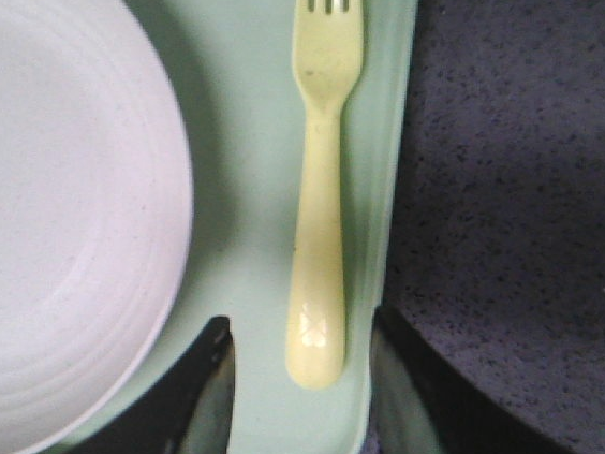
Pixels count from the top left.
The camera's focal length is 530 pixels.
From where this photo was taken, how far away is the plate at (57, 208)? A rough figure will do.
I'd say 0.20m.
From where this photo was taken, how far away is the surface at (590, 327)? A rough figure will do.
I'd say 0.19m.
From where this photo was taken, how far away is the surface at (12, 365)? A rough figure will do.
I'd say 0.20m.
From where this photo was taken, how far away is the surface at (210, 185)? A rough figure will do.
I'd say 0.20m.
